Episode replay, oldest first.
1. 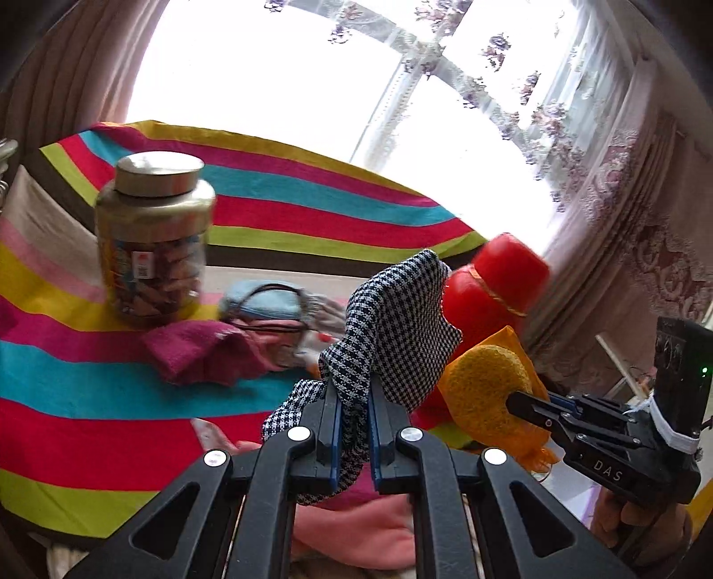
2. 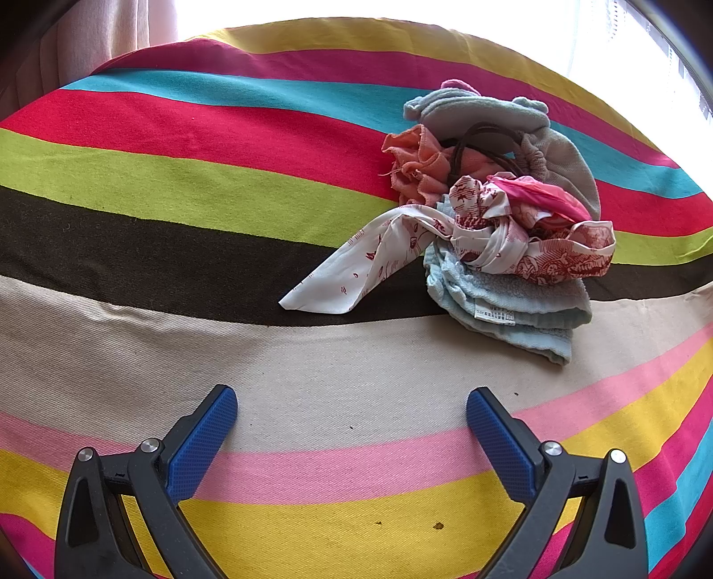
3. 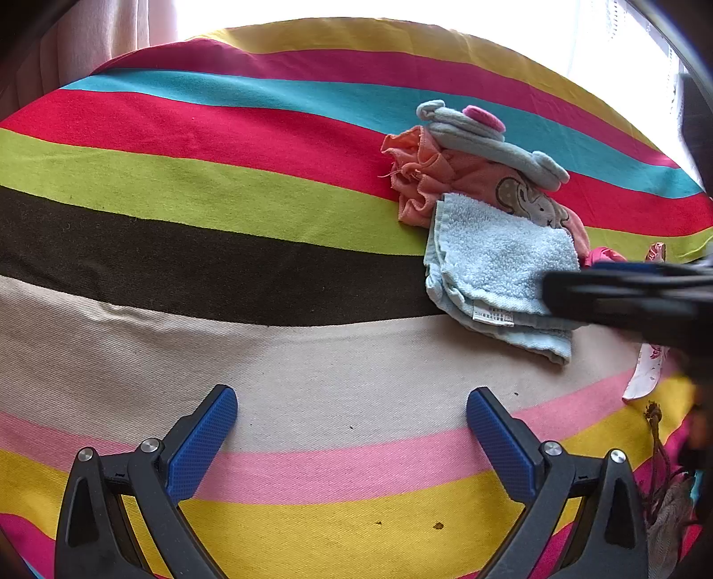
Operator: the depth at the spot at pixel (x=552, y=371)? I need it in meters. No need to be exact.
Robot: Roughly 0.12m
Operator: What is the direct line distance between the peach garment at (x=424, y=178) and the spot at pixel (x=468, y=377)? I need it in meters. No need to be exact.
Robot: Roughly 0.11m
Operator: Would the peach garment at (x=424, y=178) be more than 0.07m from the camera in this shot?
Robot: Yep
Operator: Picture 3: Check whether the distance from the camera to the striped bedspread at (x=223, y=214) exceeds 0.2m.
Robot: Nope
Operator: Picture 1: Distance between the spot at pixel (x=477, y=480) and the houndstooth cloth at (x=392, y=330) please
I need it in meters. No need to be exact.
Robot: Roughly 0.07m
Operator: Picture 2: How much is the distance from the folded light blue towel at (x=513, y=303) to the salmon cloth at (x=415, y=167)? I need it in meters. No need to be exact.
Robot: Roughly 0.09m
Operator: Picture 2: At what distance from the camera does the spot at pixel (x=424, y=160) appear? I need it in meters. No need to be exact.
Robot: Roughly 0.14m
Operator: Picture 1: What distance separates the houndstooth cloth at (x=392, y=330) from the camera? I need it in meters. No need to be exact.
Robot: Roughly 0.12m
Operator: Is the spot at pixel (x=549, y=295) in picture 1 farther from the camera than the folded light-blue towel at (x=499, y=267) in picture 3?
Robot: Yep
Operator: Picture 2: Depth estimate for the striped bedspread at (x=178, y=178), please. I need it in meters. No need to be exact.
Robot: Roughly 0.13m
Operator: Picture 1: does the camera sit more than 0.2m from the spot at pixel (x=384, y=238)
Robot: Yep
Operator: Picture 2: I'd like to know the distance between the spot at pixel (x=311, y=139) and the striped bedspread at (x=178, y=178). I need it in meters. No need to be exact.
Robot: Roughly 0.09m
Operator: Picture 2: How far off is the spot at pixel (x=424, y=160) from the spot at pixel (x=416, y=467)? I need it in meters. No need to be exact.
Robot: Roughly 0.16m
